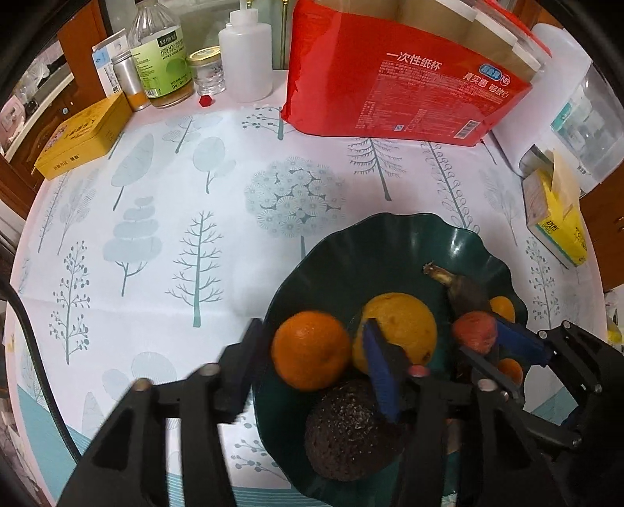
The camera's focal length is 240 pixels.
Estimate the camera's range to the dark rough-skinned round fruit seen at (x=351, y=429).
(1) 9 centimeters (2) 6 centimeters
(1)
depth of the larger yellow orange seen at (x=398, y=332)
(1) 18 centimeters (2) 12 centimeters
(2)
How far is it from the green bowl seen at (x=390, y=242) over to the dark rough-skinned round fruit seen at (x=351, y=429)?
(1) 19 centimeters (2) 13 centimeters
(2)
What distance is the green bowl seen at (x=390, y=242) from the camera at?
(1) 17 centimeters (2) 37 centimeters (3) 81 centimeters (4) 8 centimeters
(1)
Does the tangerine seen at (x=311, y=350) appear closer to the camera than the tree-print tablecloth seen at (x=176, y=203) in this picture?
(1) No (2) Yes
(2)
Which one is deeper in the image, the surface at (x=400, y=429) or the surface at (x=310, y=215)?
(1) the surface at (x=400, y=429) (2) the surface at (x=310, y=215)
(2)
